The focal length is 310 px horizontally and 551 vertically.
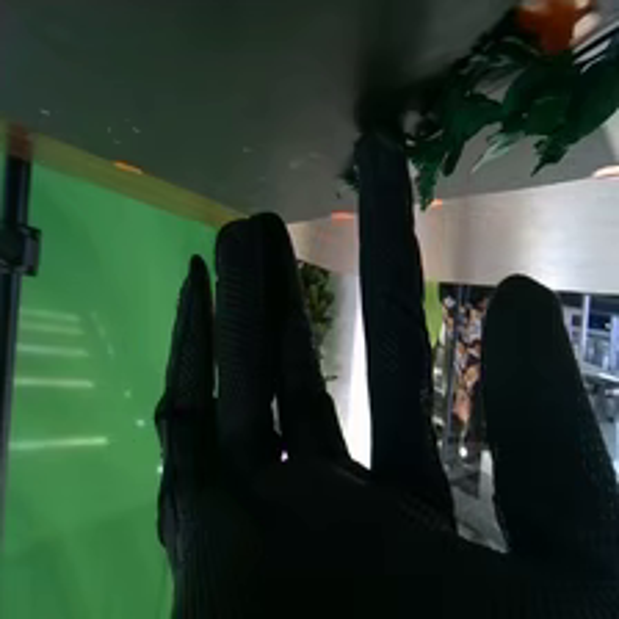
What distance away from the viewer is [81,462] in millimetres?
1006

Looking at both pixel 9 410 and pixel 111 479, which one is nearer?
pixel 9 410

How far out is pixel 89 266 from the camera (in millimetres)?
991

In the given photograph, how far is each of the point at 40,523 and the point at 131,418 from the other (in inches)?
11.25

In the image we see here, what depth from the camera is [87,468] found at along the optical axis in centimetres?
101.7

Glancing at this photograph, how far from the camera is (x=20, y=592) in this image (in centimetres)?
92.7

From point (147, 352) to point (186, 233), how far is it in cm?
28.6

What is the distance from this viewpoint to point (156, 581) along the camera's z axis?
46.93 inches

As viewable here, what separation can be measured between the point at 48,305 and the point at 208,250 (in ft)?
1.713

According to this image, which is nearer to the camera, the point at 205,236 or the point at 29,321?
the point at 29,321

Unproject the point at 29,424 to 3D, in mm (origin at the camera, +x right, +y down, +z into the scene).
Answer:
(-835, 194, 912)

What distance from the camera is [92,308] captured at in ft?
3.285

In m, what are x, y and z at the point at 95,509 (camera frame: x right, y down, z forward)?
(-0.730, 0.384, 1.039)

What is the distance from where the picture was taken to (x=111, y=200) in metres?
1.022

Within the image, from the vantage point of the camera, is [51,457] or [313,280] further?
[313,280]

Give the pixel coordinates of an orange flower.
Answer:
(554, 20)

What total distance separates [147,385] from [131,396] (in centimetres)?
5.7

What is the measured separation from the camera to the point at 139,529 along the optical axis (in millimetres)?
1143
